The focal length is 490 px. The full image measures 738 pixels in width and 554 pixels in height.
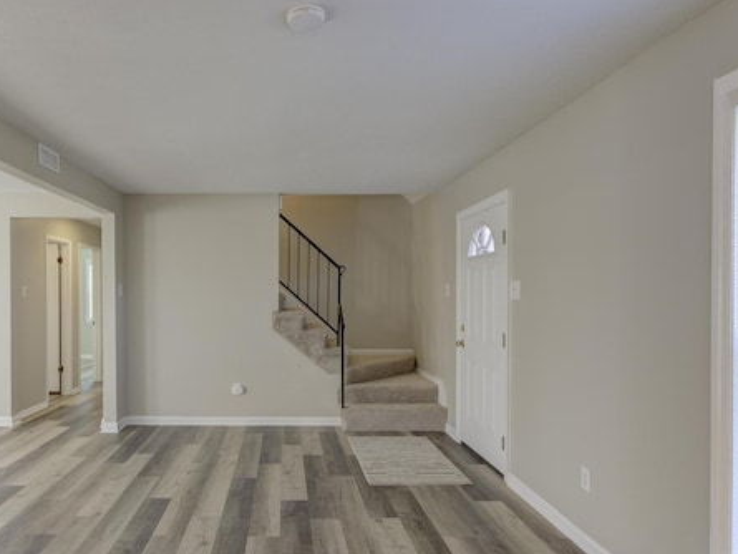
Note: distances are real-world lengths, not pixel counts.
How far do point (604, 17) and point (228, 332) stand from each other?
4237mm

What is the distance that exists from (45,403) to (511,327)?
5357mm

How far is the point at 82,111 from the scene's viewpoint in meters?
2.69

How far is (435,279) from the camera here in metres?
5.47

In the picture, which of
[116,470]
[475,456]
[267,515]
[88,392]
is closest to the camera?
[267,515]

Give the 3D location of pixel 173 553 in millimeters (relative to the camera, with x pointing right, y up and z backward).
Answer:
(-1065, -1497, -2521)

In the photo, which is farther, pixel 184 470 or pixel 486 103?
pixel 184 470

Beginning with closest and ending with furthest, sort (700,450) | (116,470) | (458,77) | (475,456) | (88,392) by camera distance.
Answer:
(700,450) → (458,77) → (116,470) → (475,456) → (88,392)

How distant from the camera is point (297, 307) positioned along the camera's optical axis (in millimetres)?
5879

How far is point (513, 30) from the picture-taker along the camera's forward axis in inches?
82.3

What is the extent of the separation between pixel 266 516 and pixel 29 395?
3815 mm

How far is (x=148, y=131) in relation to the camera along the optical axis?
10.1ft

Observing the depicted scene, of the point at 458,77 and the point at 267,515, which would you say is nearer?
the point at 458,77

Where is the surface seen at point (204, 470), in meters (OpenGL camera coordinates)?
(-1.32, -1.55, -3.77)

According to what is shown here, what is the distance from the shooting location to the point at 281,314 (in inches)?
205

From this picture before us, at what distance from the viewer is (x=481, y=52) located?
7.41 feet

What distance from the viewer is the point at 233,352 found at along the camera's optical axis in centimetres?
513

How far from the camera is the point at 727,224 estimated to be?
1939mm

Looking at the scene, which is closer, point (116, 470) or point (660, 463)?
point (660, 463)

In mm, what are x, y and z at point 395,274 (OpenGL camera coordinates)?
(326, 29, -6877)

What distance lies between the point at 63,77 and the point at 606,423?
3.19 metres

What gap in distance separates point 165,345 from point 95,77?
3.38 metres

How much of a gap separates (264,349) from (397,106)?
3166 mm
